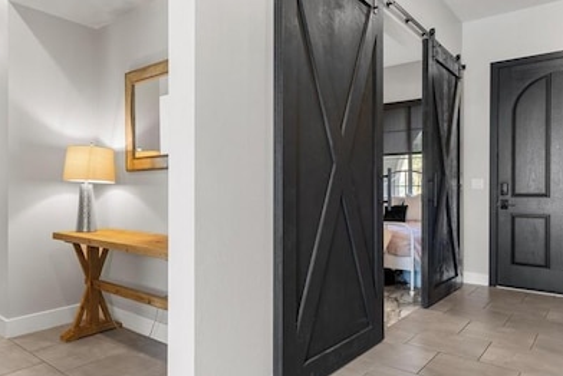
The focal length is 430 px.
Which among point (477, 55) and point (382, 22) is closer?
point (382, 22)

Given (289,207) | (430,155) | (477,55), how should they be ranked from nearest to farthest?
(289,207)
(430,155)
(477,55)

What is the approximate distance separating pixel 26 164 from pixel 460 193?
437 cm

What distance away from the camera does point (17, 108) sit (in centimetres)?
300

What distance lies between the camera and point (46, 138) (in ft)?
10.4

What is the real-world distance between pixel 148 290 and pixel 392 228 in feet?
8.82

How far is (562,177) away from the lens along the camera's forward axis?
4.58 meters

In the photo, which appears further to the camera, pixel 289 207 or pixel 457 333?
pixel 457 333

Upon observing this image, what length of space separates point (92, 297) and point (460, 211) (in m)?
3.97

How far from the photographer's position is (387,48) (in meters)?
4.49

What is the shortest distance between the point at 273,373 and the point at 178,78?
1.45 m

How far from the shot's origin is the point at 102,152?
3073 mm

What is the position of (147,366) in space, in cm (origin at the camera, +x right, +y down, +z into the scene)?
(-81, 107, 251)

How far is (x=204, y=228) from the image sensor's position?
1.74 metres

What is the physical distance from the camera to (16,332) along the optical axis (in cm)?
293

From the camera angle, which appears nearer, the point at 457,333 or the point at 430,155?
the point at 457,333

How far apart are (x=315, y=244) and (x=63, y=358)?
1.73 meters

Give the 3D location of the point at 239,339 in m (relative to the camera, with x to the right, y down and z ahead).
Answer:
(-0.19, 0.67, 1.91)

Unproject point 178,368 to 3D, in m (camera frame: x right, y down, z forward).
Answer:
(-0.43, 0.74, 1.75)

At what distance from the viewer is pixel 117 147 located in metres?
3.39

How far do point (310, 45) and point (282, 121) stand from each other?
510 mm

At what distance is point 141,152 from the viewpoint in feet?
10.4

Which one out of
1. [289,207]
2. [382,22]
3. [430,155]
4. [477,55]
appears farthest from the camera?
[477,55]
